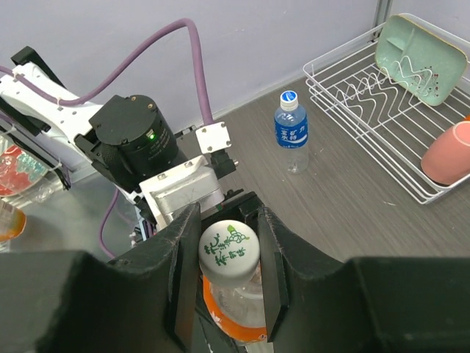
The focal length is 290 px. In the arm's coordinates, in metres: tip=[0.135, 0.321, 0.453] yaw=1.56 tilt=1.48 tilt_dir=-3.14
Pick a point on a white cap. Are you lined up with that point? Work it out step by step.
White cap: at (229, 244)
Where the gripper would land if it went straight down: (287, 324)
Offset right in the image ≈ 0.002 m
Offset up in the image ≈ -0.022 m, after correcting for the viewing angle (in raw pixels, the point is above the landing spot)
Image right, in the arm's axes = (cos(yaw), sin(yaw)) = (cos(1.56), sin(1.56)) = (0.011, 1.000)
Image up, in the arm's axes = (-sin(yaw), cos(yaw)) = (-1.000, 0.011)
Move = offset right * image right + offset up * image up = 0.002 * (0.011, 1.000) + (-0.022) * (-1.000, 0.011) = (0.022, 0.002) m
Target = tip + move = (0.135, 0.321) + (0.022, 0.002) = (0.157, 0.323) m
Distance to move = sqrt(0.022^2 + 0.002^2) = 0.022 m
Lined up (within 0.02 m)? 0.022 >= 0.02, so no
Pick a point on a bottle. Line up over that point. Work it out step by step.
Bottle: at (291, 120)
Where the gripper would land if it went straight down: (287, 324)
Offset right in the image ≈ 0.049 m
Offset up in the image ≈ 0.309 m
Image right, in the arm's axes = (cos(yaw), sin(yaw)) = (cos(1.56), sin(1.56)) = (0.011, 1.000)
Image up, in the arm's axes = (-sin(yaw), cos(yaw)) = (-1.000, 0.011)
Move = offset right * image right + offset up * image up = 0.049 * (0.011, 1.000) + 0.309 * (-1.000, 0.011) = (-0.308, 0.052) m
Target = tip + move = (0.135, 0.321) + (-0.308, 0.052) = (-0.173, 0.373) m
Distance to move = sqrt((-0.308)^2 + 0.052^2) = 0.312 m
Lined up before the move (within 0.02 m)? 0.312 >= 0.02, so no
